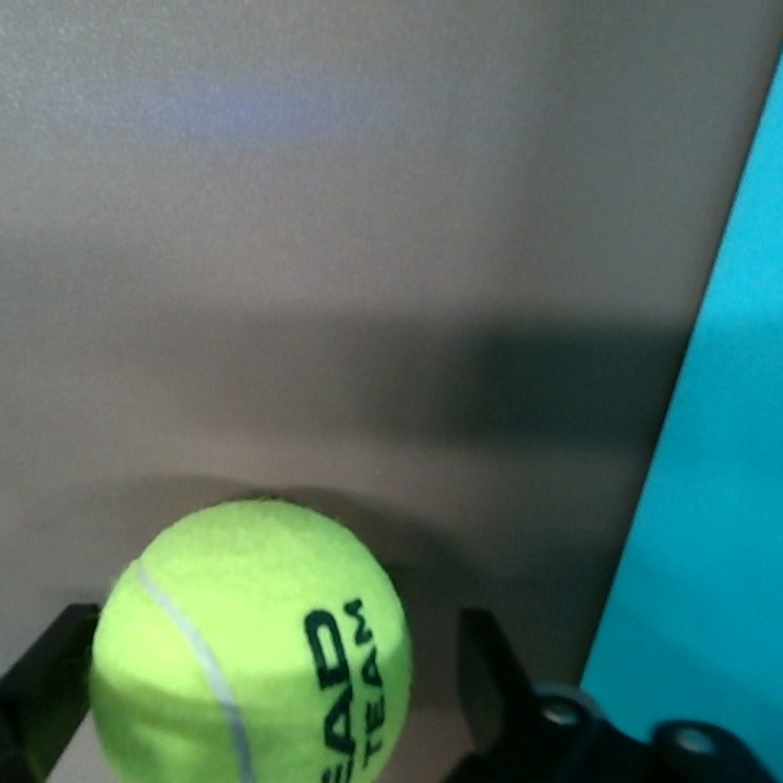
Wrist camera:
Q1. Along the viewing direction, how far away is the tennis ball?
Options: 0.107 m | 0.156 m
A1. 0.107 m

